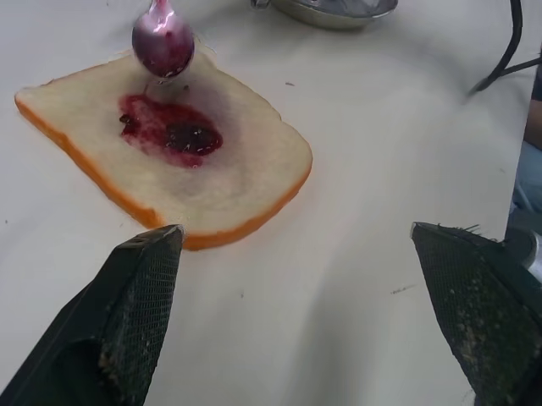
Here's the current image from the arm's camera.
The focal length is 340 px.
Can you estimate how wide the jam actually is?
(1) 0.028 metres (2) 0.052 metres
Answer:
2
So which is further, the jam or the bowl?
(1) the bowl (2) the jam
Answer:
1
